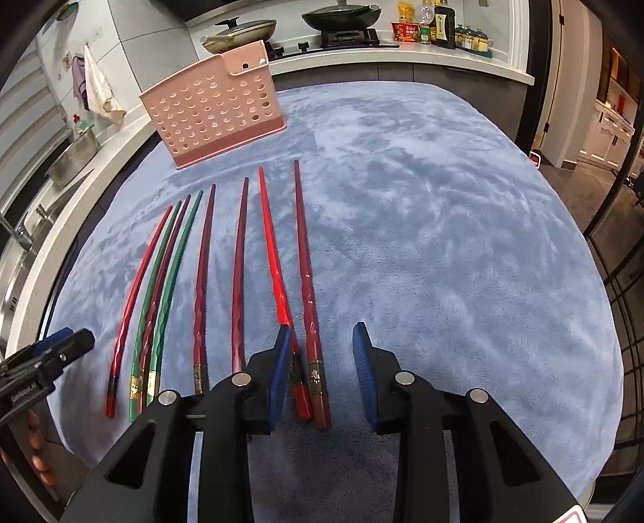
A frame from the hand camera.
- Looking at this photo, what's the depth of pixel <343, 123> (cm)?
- It's 28.6 centimeters away.
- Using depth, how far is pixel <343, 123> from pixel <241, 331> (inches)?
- approx 11.0 inches
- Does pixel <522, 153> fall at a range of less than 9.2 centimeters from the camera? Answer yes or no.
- no
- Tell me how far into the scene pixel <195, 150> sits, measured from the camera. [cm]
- 30.6 centimeters from the camera.
